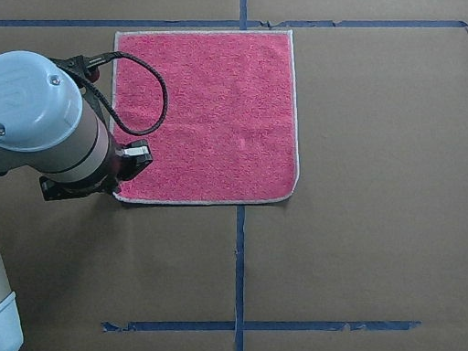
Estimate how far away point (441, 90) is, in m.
0.863
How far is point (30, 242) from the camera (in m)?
0.790
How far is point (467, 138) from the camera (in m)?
0.840
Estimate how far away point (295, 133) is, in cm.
83.8
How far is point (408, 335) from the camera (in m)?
0.757
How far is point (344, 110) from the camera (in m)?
0.853
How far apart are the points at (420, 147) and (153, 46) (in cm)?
38.4
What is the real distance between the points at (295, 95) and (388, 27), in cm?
16.9
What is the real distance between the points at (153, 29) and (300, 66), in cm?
21.1
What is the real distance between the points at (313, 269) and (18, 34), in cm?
51.1
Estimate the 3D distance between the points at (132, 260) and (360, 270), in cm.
27.9
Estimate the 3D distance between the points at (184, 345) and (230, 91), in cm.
32.1
